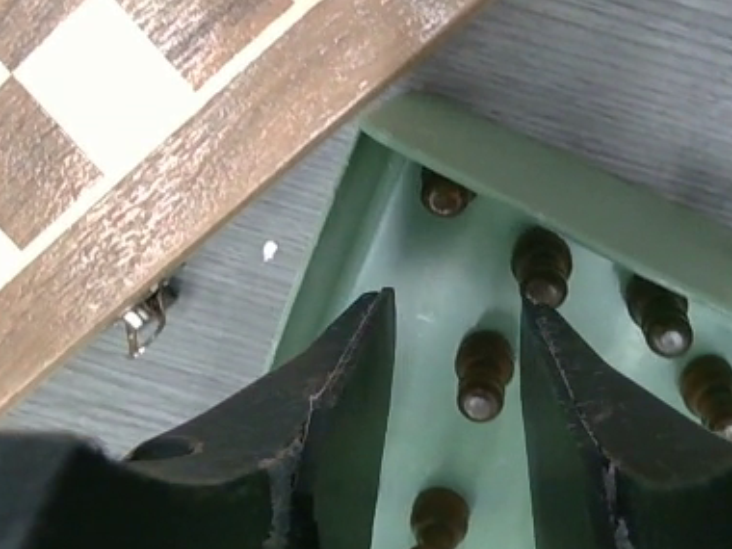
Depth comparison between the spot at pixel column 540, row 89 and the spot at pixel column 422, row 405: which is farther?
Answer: spot at pixel column 422, row 405
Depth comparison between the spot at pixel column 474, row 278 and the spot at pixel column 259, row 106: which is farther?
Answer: spot at pixel column 474, row 278
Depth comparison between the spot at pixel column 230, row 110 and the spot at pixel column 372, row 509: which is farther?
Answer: spot at pixel column 230, row 110
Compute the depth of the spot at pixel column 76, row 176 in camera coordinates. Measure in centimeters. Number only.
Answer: 18.4
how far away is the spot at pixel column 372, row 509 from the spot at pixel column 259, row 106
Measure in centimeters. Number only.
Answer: 9.1
